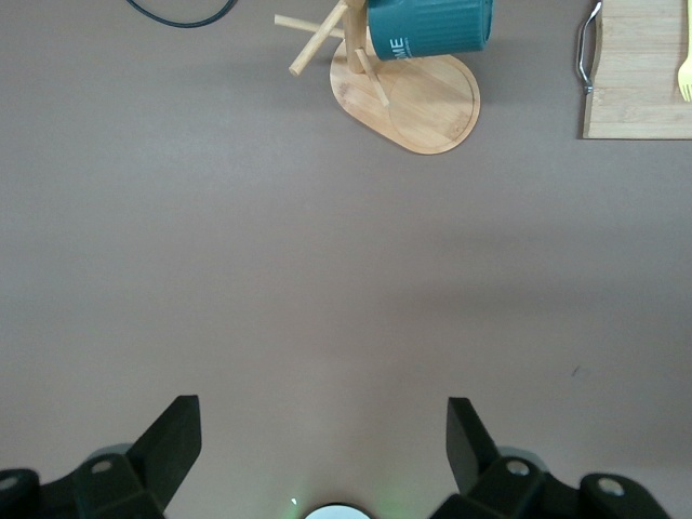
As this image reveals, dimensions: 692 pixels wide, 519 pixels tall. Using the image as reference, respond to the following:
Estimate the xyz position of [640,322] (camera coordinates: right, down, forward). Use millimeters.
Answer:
(452, 91, 644)

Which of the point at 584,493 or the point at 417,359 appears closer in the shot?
the point at 584,493

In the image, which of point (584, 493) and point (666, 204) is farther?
point (666, 204)

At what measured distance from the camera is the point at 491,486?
10.0 cm

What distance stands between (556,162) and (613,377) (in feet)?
1.163

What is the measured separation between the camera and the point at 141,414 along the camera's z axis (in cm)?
69.7

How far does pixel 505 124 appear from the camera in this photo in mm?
597

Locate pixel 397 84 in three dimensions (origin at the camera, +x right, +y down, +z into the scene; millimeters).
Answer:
(67, -250, 582)

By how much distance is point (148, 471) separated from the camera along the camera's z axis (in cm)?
11.5

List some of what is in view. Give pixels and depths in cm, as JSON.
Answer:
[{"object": "cup", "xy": [434, 28], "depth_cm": 36.1}]

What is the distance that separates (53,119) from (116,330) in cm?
33.0

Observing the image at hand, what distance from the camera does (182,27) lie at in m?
0.584

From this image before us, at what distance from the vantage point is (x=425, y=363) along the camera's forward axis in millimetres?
667

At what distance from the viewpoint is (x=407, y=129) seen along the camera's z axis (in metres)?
0.593

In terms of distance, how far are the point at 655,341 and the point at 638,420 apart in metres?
0.135

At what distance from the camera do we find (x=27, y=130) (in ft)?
2.017

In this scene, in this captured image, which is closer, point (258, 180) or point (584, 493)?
point (584, 493)

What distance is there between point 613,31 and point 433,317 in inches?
18.23
